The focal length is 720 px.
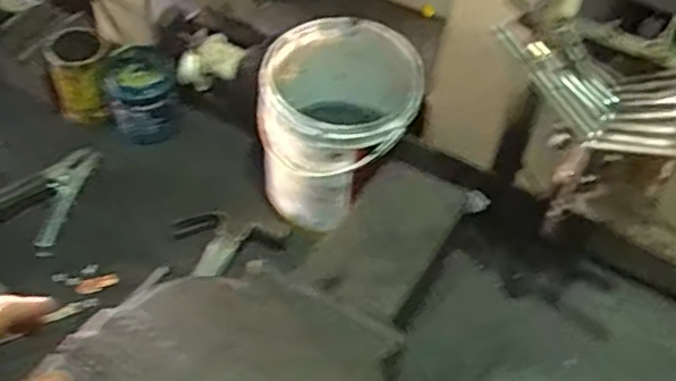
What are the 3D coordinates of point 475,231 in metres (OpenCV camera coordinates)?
(0.176, 0.053, 0.924)

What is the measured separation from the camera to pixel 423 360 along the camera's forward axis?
30.49 inches

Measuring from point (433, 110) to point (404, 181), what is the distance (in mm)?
316

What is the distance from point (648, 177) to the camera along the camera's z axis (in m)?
1.09

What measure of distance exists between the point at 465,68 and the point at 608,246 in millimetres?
294

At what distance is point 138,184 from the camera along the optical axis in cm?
97.4

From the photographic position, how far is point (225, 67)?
3.013ft

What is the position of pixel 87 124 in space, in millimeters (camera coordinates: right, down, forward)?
(-349, -93, 1009)

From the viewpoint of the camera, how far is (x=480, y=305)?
0.84 metres

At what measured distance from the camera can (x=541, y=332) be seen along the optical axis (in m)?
0.84

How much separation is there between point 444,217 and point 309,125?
0.555 ft

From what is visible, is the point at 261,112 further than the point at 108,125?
No

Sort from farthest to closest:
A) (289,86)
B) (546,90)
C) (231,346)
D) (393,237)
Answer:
(289,86) → (393,237) → (546,90) → (231,346)

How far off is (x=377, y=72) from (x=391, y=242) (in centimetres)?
30.6

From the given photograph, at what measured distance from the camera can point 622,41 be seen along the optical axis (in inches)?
25.67

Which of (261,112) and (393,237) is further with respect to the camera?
(261,112)

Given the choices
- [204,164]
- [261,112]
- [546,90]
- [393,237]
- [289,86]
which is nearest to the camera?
[546,90]

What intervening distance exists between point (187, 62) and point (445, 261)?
0.43 meters

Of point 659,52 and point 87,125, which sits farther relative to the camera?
point 87,125

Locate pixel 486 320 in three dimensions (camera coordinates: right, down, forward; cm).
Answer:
(17.0, 14.9, 83.0)

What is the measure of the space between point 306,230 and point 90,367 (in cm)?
45.2

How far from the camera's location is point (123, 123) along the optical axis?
97.5 cm

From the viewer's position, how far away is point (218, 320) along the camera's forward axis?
0.52m
